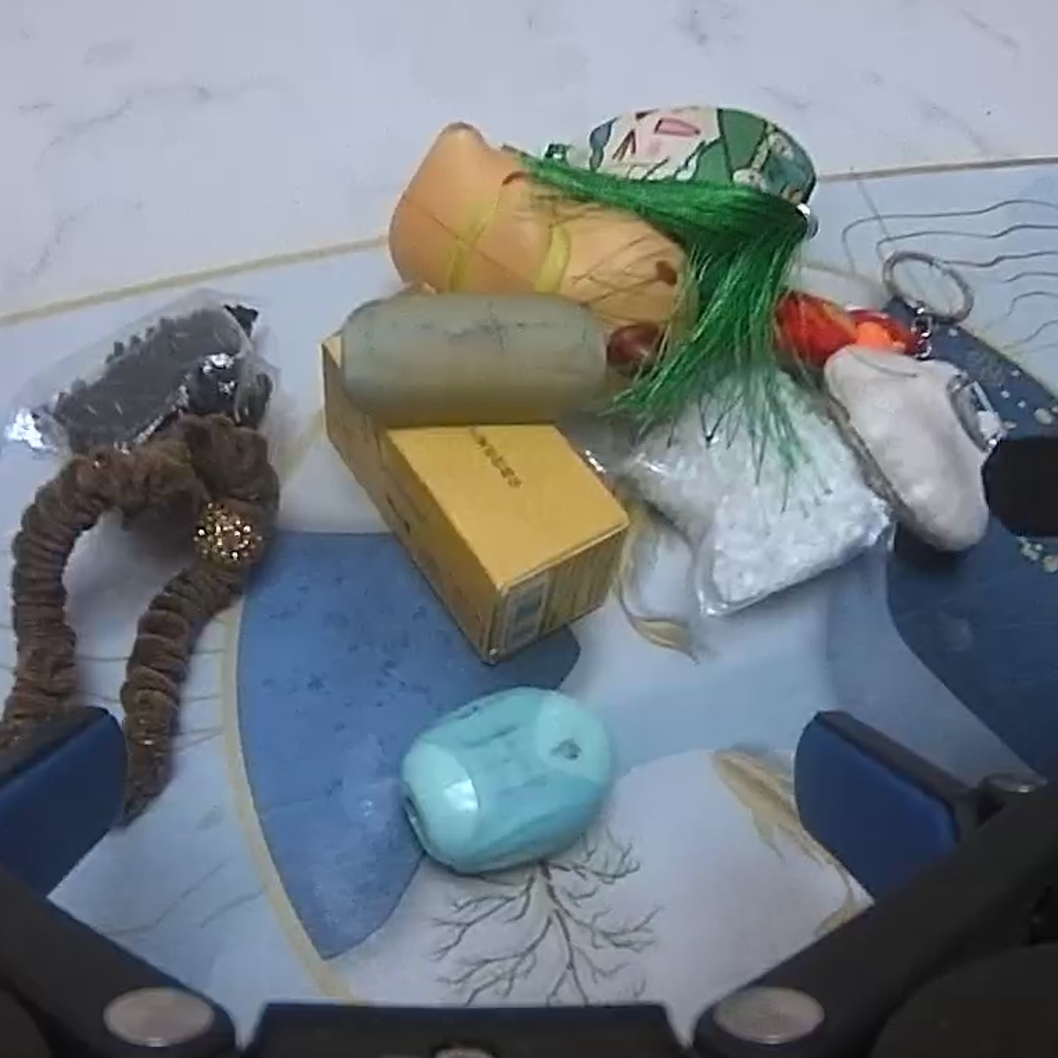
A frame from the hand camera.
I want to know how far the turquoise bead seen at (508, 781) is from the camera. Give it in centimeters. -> 17.0
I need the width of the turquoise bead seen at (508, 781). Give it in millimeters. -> 38
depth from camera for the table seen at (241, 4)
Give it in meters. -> 0.351
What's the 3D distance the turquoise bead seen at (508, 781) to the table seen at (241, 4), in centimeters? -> 30.6
